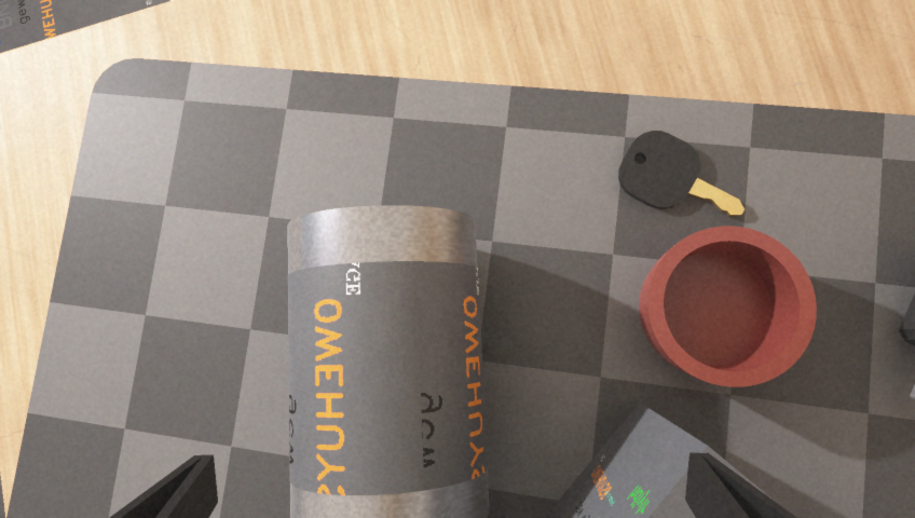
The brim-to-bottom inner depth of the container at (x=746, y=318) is 1.9 centimeters.
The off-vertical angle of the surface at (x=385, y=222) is 74°.
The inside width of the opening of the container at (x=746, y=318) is 3.8 centimeters.
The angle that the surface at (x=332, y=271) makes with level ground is 15°.
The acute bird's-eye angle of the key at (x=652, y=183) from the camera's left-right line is 31°.
